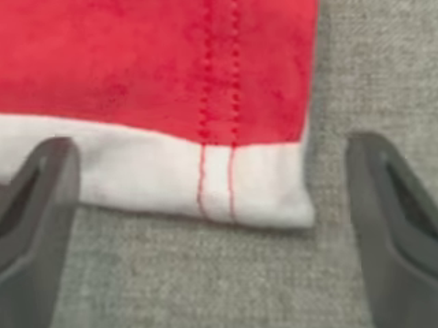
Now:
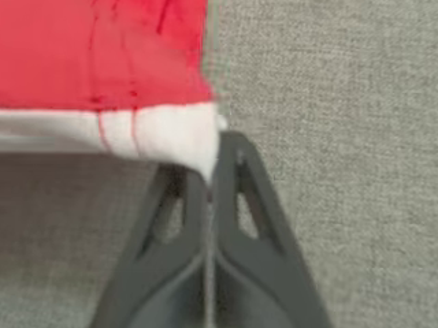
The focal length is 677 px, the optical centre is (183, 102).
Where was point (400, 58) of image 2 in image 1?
out of view
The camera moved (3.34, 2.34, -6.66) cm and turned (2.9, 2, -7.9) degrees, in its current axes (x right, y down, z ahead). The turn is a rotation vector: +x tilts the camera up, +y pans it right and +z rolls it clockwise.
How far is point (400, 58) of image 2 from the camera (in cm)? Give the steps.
Match in image 1: out of view, so can't triangulate
Depth by eye ≈ 17.9 cm
